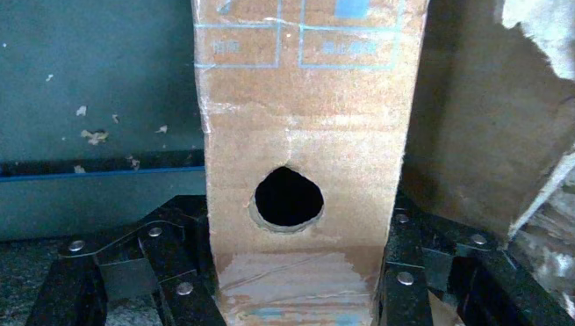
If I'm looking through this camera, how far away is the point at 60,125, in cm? Looks like 20.2 cm.
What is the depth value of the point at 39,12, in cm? The depth is 18.2 cm.
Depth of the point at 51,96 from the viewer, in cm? Estimated at 19.6 cm.
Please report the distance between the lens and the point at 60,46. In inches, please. Roughly 7.4 in.
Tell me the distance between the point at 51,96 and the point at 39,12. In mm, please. The distance is about 41 mm.
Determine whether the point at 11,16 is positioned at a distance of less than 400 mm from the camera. Yes
